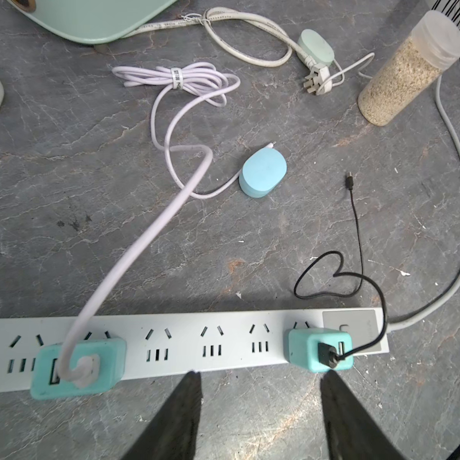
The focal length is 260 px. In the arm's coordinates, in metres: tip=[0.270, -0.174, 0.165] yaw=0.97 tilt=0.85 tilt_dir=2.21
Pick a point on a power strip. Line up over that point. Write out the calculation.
Power strip: at (172, 342)
Where the gripper would land: (206, 349)
Offset right in the picture ≈ -0.027 m
Offset up in the picture ≈ 0.006 m
Picture right, in the arm's axes = (cos(yaw), sin(yaw)) = (cos(0.97), sin(0.97)) = (0.565, 0.825)
Picture up, in the arm's axes = (-sin(yaw), cos(yaw)) = (-0.825, 0.565)
Move = offset right × picture right + offset up × picture up = -0.027 × (0.565, 0.825) + 0.006 × (-0.825, 0.565) = (-0.020, -0.019) m
Goal = tip + move = (0.270, -0.174) + (-0.020, -0.019) = (0.250, -0.193) m
Length of the move = √((-0.020)² + (-0.019)²) = 0.028 m
Lined up already (within 0.02 m)? 0.028 ≥ 0.02, so no
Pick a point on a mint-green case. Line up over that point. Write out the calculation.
Mint-green case: at (315, 48)
Where the gripper would land: (206, 349)
Offset right in the picture ≈ 0.136 m
Offset up in the picture ≈ 0.375 m
Picture right, in the arm's axes = (cos(yaw), sin(yaw)) = (cos(0.97), sin(0.97)) = (0.565, 0.825)
Picture up, in the arm's axes = (-sin(yaw), cos(yaw)) = (-0.825, 0.565)
Move = offset right × picture right + offset up × picture up = 0.136 × (0.565, 0.825) + 0.375 × (-0.825, 0.565) = (-0.233, 0.324) m
Goal = tip + move = (0.270, -0.174) + (-0.233, 0.324) = (0.037, 0.150) m
Length of the move = √((-0.233)² + 0.324²) = 0.399 m
Lined up already (within 0.02 m)? 0.399 ≥ 0.02, so no
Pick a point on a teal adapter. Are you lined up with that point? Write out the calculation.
Teal adapter: at (112, 363)
Where the gripper would land: (206, 349)
Offset right in the picture ≈ -0.062 m
Offset up in the picture ≈ -0.004 m
Picture right, in the arm's axes = (cos(yaw), sin(yaw)) = (cos(0.97), sin(0.97)) = (0.565, 0.825)
Picture up, in the arm's axes = (-sin(yaw), cos(yaw)) = (-0.825, 0.565)
Move = offset right × picture right + offset up × picture up = -0.062 × (0.565, 0.825) + (-0.004) × (-0.825, 0.565) = (-0.032, -0.053) m
Goal = tip + move = (0.270, -0.174) + (-0.032, -0.053) = (0.238, -0.227) m
Length of the move = √((-0.032)² + (-0.053)²) = 0.062 m
Lined up (within 0.02 m)? 0.062 ≥ 0.02, so no
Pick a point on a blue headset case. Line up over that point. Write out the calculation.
Blue headset case: at (262, 174)
Where the gripper would land: (206, 349)
Offset right in the picture ≈ 0.052 m
Offset up in the picture ≈ 0.164 m
Picture right, in the arm's axes = (cos(yaw), sin(yaw)) = (cos(0.97), sin(0.97)) = (0.565, 0.825)
Picture up, in the arm's axes = (-sin(yaw), cos(yaw)) = (-0.825, 0.565)
Move = offset right × picture right + offset up × picture up = 0.052 × (0.565, 0.825) + 0.164 × (-0.825, 0.565) = (-0.106, 0.136) m
Goal = tip + move = (0.270, -0.174) + (-0.106, 0.136) = (0.164, -0.038) m
Length of the move = √((-0.106)² + 0.136²) = 0.172 m
Lined up already (within 0.02 m)? 0.172 ≥ 0.02, so no
